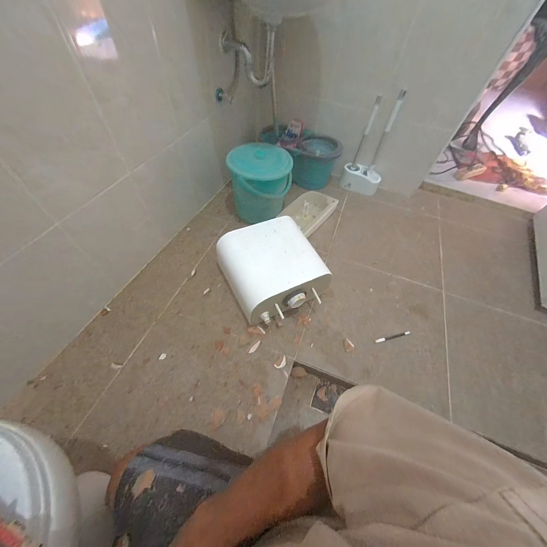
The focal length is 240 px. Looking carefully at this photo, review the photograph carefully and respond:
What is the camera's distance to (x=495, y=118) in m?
1.929

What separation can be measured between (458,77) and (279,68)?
29.22 inches

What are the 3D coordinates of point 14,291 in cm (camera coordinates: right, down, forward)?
(-65.3, 4.6, 59.5)

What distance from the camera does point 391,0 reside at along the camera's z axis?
856mm

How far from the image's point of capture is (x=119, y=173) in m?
0.735

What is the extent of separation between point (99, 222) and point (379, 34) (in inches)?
49.54

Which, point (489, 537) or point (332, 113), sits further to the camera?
point (332, 113)

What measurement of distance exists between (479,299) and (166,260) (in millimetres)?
1317

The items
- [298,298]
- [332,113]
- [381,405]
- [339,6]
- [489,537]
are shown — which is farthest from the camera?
[332,113]

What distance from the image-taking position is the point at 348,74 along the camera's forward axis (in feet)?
3.474

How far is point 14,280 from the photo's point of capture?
0.585m

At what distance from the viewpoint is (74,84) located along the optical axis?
55.2 cm

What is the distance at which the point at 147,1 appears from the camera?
2.005 ft

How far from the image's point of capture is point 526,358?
0.844 m

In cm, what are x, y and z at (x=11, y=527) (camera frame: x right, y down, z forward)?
(-27.1, 26.3, 24.4)

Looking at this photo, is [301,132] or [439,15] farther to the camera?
[301,132]

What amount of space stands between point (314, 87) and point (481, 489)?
142.6 centimetres

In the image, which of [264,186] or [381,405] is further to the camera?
[264,186]

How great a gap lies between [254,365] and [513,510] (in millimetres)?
690

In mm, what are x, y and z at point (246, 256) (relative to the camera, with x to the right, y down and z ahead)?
(-90, -58, 803)

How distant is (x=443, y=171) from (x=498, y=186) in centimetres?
28.1

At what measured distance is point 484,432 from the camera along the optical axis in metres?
0.709

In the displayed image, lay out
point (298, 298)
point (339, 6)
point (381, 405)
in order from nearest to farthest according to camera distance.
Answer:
point (381, 405) < point (298, 298) < point (339, 6)
